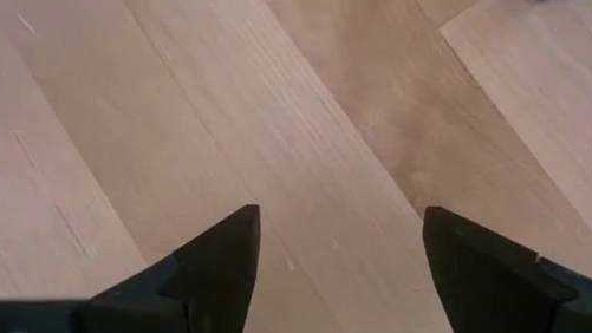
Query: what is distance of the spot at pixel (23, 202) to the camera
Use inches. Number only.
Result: 5.7
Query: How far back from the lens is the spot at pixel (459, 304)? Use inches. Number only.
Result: 3.4
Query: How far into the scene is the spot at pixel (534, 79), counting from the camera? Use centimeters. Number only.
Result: 14.0
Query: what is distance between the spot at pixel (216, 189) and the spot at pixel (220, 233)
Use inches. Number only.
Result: 2.3
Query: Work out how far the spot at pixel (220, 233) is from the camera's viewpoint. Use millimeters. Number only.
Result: 87
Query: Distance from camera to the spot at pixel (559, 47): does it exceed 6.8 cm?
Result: Yes.
